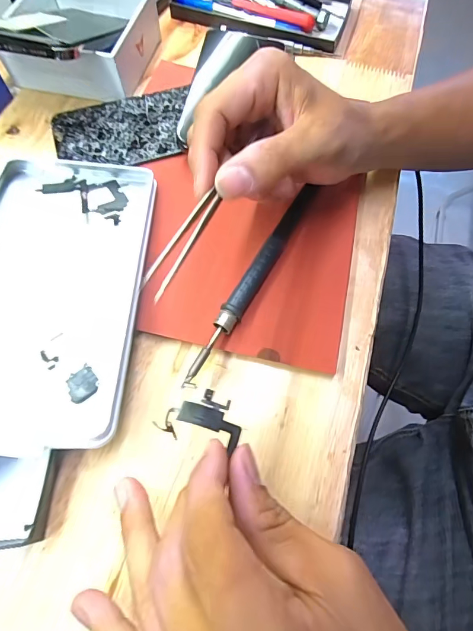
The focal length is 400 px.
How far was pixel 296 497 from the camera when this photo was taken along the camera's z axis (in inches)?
8.74

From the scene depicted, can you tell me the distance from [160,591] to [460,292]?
0.375m

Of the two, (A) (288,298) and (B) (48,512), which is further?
(A) (288,298)

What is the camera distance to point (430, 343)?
40.6cm

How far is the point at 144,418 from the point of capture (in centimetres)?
23.6

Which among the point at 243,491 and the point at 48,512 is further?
the point at 48,512

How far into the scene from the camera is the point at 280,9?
13.79 inches

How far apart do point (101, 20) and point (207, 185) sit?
28.9 cm

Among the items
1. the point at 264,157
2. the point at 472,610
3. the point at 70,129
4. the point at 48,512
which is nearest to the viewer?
the point at 264,157

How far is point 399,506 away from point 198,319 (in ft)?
0.947

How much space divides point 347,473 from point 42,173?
0.277m

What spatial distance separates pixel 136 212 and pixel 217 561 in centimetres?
21.2

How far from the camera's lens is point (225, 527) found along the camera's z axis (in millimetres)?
145

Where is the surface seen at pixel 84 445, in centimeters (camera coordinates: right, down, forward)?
(-7.1, 5.9, 20.4)

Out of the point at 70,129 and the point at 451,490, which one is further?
the point at 451,490

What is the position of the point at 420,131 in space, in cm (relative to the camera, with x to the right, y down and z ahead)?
(12.3, -12.4, 24.0)

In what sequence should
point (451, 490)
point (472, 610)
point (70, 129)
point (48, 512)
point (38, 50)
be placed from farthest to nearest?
1. point (451, 490)
2. point (472, 610)
3. point (70, 129)
4. point (38, 50)
5. point (48, 512)

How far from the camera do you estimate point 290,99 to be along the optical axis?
0.645ft

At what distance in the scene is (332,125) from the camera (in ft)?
0.633

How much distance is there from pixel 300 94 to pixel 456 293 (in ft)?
0.966

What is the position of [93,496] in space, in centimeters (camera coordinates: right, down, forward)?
(-7.1, 8.9, 22.3)

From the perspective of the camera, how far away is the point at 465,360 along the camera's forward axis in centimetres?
40.9

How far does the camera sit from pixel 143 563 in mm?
172
